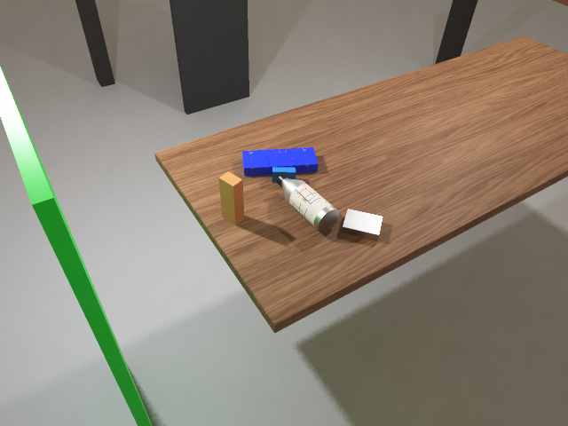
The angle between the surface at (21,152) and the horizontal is 0 deg.
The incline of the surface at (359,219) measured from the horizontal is 0 deg.
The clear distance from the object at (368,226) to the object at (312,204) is 0.6 inches.
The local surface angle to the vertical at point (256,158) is 90 deg.
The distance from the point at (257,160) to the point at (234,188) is 9.0 inches.
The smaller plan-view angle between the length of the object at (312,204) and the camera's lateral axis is 53 deg.
